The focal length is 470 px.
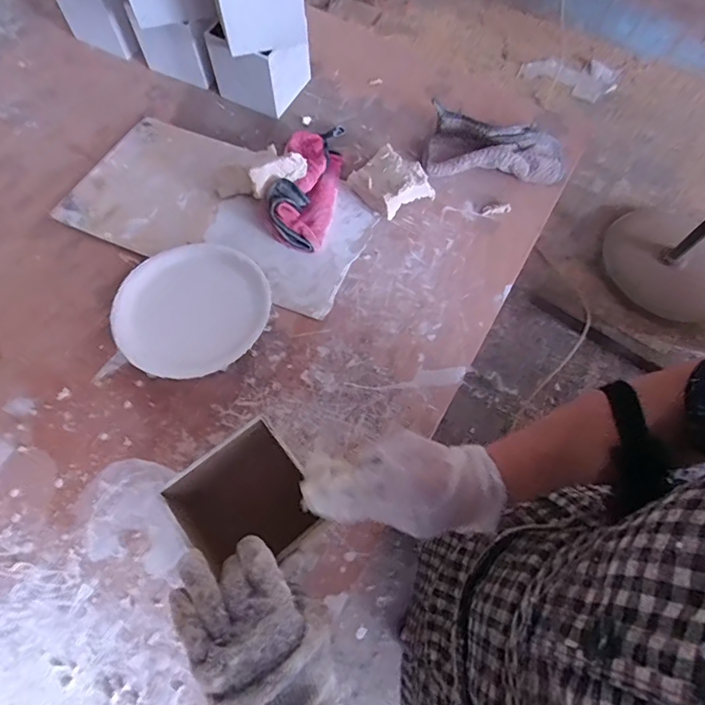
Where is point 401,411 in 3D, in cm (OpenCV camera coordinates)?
(5.9, 6.8, 56.1)

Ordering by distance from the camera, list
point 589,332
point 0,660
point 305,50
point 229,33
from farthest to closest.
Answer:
point 589,332 > point 305,50 > point 229,33 > point 0,660

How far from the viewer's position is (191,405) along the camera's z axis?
56.0 centimetres

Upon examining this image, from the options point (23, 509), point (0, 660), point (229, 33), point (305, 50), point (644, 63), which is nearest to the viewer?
point (0, 660)

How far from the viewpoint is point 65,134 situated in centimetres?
72.2

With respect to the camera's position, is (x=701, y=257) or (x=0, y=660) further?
(x=701, y=257)

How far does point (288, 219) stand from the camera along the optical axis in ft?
2.097

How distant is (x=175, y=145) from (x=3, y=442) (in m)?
0.466

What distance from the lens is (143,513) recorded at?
1.680ft

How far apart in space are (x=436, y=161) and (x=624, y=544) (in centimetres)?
57.7

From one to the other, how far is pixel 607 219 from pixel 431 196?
112.6 cm

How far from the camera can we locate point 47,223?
0.648 metres

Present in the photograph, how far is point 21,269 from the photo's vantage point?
616 mm

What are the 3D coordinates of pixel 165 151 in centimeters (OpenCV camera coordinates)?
(-28.3, -30.8, 71.0)

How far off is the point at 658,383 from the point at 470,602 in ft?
0.796

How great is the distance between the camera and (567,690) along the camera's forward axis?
0.258 metres

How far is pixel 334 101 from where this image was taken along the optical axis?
77.1 centimetres

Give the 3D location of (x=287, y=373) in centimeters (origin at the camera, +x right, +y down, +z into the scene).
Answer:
(-7.7, 2.3, 57.7)

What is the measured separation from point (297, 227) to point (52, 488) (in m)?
0.411

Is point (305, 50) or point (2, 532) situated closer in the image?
point (2, 532)

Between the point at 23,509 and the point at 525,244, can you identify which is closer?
the point at 23,509

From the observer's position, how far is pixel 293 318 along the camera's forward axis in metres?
0.605

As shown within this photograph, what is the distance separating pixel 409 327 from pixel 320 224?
19.4 centimetres
